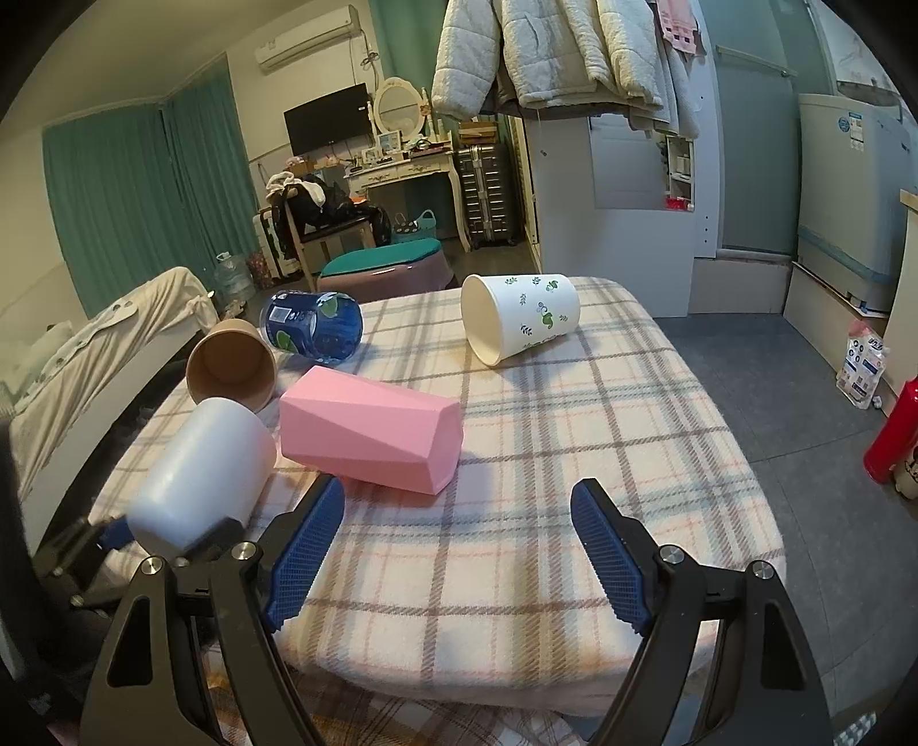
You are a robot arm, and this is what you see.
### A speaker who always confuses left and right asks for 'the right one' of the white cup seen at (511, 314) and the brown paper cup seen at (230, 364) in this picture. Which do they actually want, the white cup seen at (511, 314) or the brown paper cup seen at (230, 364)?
the brown paper cup

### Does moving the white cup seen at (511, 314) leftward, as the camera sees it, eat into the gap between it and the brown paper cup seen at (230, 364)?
yes

